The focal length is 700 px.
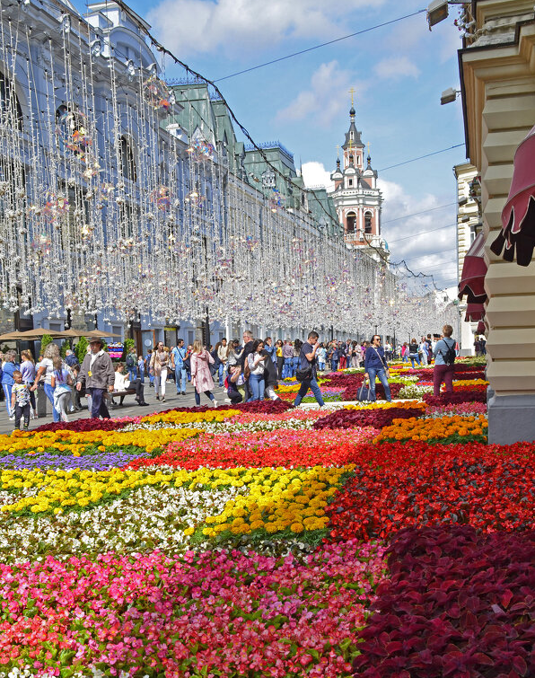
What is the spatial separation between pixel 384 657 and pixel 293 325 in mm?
41964

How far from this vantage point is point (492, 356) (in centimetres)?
902

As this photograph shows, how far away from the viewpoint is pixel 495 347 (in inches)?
355

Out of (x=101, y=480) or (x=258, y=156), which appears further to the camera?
(x=258, y=156)

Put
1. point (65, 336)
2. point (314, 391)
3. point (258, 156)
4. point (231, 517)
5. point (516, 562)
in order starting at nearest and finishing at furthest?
1. point (516, 562)
2. point (231, 517)
3. point (314, 391)
4. point (65, 336)
5. point (258, 156)

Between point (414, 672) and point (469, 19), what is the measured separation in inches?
422

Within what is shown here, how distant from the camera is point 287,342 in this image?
34570 millimetres

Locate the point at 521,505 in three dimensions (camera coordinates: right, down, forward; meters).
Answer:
(2.02, 1.32, 5.60)

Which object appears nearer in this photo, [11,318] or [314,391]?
[314,391]

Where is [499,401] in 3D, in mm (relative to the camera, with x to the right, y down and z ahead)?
(2948, 799, 8954)

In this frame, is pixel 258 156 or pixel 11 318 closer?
pixel 11 318

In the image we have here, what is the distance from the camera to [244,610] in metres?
4.18

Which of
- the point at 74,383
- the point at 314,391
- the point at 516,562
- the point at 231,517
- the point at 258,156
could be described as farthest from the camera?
the point at 258,156

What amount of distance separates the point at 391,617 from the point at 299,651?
0.58 metres

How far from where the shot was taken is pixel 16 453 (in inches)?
425

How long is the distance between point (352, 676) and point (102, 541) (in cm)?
315

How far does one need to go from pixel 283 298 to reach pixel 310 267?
6.71 feet

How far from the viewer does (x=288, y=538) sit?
5.66 metres

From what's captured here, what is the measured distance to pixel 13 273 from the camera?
24.2 metres

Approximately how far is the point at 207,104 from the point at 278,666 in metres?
36.1

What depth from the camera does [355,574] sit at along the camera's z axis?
4.69 meters

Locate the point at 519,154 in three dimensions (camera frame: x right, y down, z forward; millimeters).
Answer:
(1549, -1132, 4346)

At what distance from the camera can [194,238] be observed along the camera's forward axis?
20362 mm
